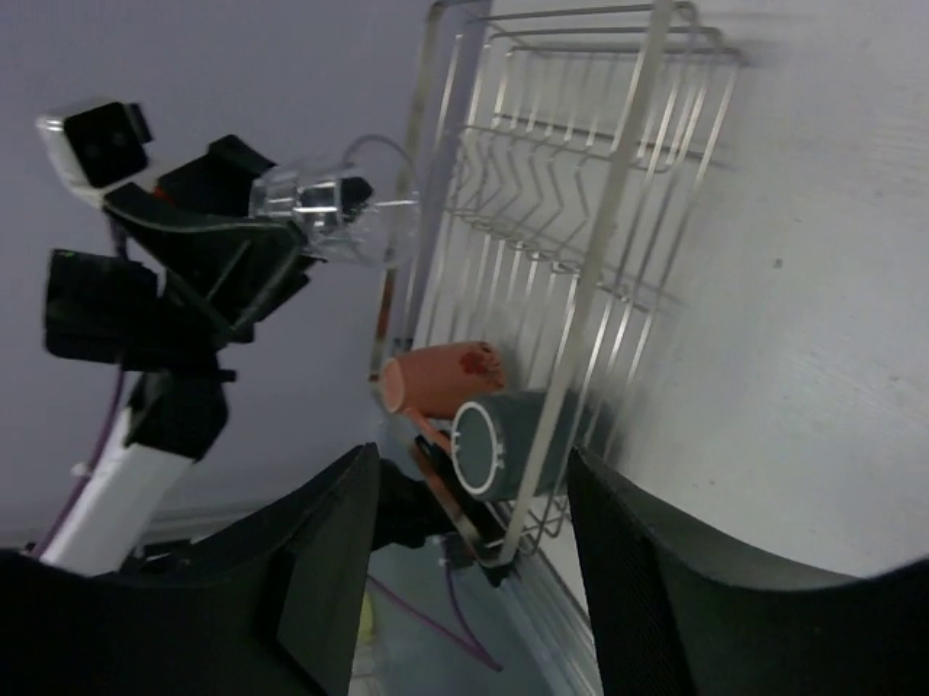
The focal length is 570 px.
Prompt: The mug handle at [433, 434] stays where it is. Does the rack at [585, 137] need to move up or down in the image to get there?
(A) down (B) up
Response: (A) down

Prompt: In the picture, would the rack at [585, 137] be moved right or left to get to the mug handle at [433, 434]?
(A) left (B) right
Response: (A) left

